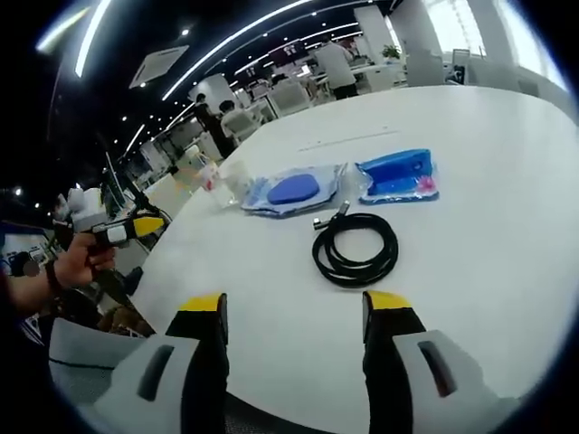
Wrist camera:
Q1. What is the distance between the camera and the pouch at (x=291, y=190)?
A: 76.2 cm B: 8.4 cm C: 36.5 cm D: 17.5 cm
A1. C

Q2. camera to the spot at pixel (x=433, y=97) longer than camera to the spot at pixel (x=128, y=232)?
A: Yes B: No
A2. A

Q3. What distance is there between the spot at pixel (x=433, y=97) and the spot at pixel (x=196, y=99)?
A: 42.1 cm B: 374.1 cm C: 180.7 cm D: 87.3 cm
A3. B

Q4. Tell me how far into the scene the spot at pixel (x=301, y=230) sits, measured from the camera.
A: 29.4 cm B: 122.4 cm C: 60.0 cm D: 249.8 cm
A4. A

Q5. I'm checking: the spot at pixel (x=196, y=99) further than 400 cm from the camera?
A: Yes B: No
A5. B

